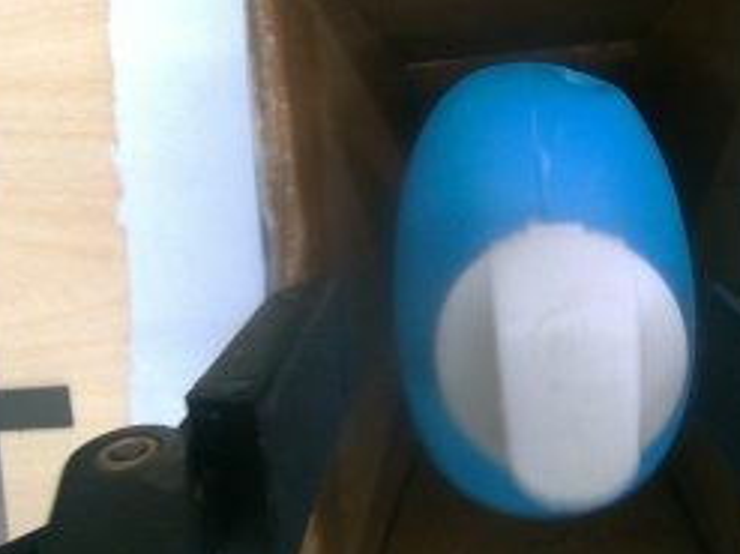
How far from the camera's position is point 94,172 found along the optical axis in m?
0.335

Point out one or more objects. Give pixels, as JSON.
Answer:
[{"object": "blue egg-shaped bottle", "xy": [543, 265]}, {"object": "white cap", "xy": [564, 369]}]

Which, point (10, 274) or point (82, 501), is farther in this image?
point (10, 274)

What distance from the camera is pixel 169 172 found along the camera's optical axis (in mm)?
325

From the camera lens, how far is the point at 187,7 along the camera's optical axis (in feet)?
1.035

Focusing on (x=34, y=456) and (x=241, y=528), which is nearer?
(x=241, y=528)

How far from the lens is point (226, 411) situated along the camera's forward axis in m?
0.074

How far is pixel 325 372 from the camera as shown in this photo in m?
0.092

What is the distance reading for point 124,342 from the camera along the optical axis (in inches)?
13.42

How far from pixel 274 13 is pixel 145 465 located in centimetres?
6.5

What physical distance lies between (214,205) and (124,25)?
0.094m

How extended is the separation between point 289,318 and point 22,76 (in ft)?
1.018

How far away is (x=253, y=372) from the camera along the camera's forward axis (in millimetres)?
78

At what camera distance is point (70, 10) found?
329mm

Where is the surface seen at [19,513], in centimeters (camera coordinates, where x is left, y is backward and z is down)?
(18.3, -36.9, 12.5)

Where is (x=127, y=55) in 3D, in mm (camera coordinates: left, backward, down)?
(113, -325, -105)

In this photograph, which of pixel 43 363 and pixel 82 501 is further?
pixel 43 363
